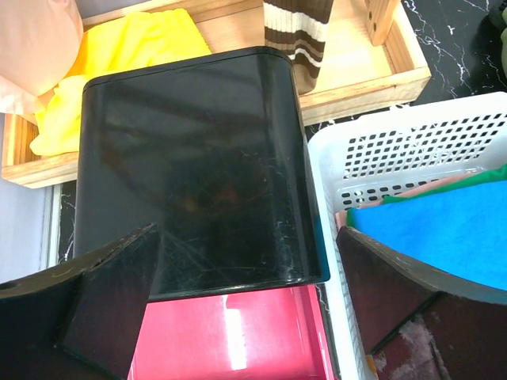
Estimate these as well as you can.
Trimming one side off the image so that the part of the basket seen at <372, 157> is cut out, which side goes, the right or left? Right.
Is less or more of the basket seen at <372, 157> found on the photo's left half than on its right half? Less.
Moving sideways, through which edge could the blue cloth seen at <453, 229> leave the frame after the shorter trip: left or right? Right.
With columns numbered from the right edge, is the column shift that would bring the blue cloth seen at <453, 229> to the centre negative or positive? Positive.
